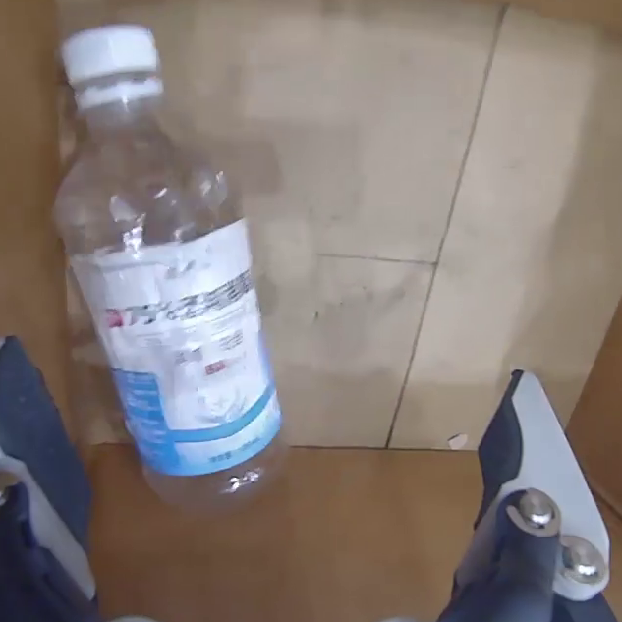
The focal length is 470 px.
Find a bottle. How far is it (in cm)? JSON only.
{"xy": [152, 227], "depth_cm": 14.9}
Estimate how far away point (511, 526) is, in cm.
8.1
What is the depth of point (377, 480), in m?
0.260
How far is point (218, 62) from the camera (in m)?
0.187
